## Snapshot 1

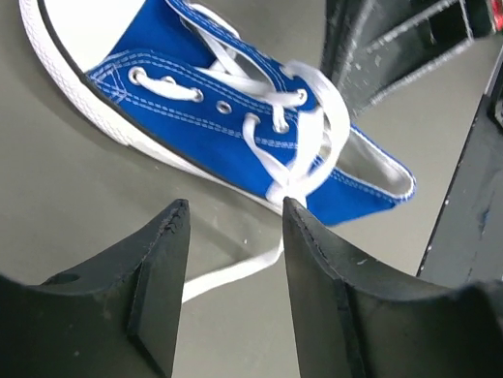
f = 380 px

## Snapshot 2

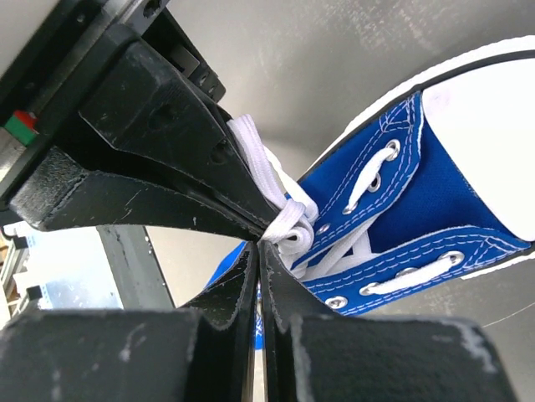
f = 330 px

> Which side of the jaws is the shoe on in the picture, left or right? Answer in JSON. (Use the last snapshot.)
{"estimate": "right"}
